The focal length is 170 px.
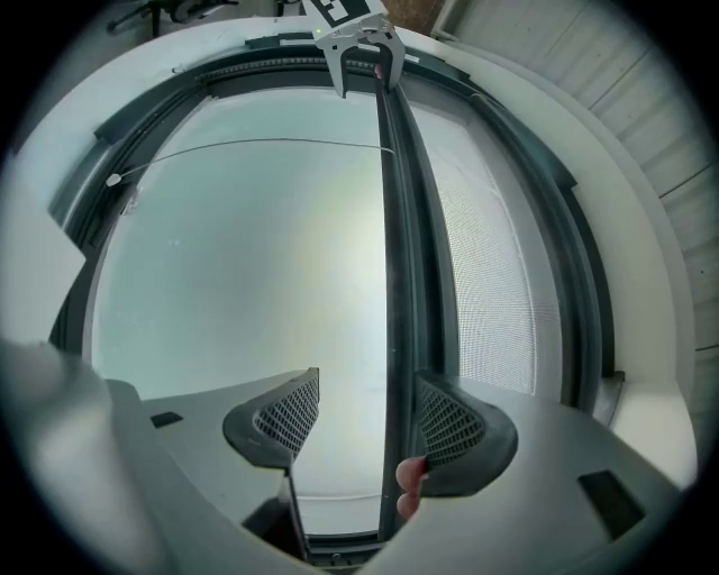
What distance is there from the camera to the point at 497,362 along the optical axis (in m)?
0.184

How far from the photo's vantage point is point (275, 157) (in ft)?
0.633

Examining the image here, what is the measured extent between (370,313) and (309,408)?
96mm

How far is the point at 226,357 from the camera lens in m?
0.135

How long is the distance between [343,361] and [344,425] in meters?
0.068

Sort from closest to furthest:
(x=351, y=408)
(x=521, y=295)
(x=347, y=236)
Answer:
(x=351, y=408) → (x=347, y=236) → (x=521, y=295)

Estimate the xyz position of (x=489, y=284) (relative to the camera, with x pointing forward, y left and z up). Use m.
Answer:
(0.214, -0.183, 0.006)

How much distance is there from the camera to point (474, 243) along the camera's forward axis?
0.226m

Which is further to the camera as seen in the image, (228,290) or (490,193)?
(490,193)

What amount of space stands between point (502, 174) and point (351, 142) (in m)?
0.316

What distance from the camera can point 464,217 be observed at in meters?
0.235

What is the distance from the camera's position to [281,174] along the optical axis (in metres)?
0.187

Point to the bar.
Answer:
(393, 224)

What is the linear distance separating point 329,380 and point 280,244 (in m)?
0.145

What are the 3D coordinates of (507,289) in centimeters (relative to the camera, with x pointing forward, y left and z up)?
(22.1, -22.7, -0.1)

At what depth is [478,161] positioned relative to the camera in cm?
29.7

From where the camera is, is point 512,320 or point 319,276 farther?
point 512,320

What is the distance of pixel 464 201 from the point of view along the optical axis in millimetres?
245
